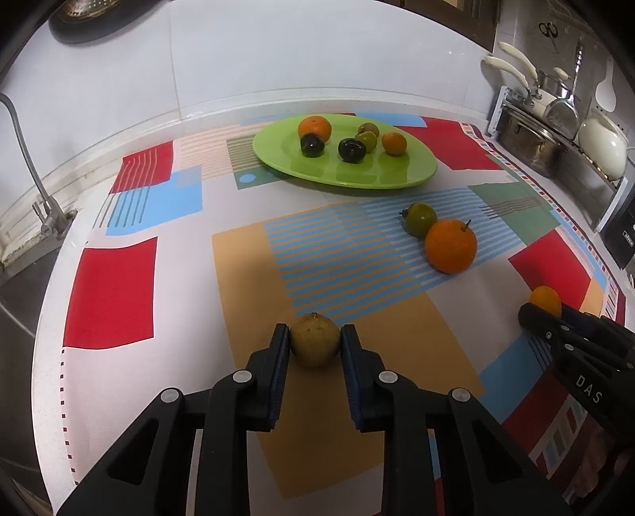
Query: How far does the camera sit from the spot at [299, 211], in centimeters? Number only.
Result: 19.9
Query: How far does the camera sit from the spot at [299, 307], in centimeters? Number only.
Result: 14.4
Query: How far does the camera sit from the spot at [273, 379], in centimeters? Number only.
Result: 8.1
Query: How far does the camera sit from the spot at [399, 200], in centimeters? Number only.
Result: 21.8
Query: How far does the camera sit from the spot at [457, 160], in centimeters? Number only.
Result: 30.4
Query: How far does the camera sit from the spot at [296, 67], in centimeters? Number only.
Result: 27.6
